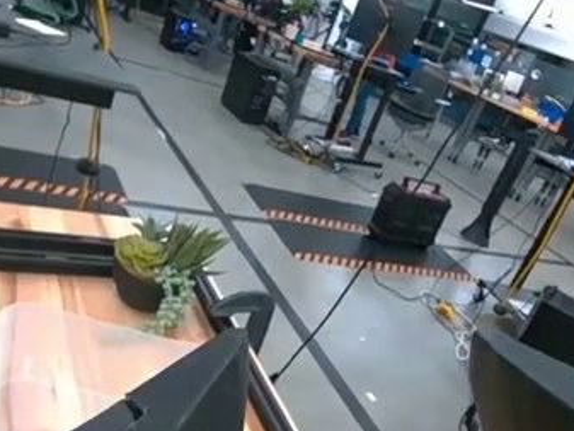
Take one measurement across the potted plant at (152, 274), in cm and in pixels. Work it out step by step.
Actual size ≈ 12.3 cm
Endpoints: (133, 307), (182, 222)
Size in the image = √((182 − 133)² + (307 − 222)²) = 98 px
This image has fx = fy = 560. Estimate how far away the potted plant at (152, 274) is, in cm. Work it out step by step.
Depth = focal length × actual size / size in the image = 560 × 12.3 / 98 = 70.3 cm
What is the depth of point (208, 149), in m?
4.20
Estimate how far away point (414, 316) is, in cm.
300.9
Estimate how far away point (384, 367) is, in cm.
245.1
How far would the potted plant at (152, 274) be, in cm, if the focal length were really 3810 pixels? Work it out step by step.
Depth = focal length × actual size / size in the image = 3810 × 12.3 / 98 = 478.2 cm
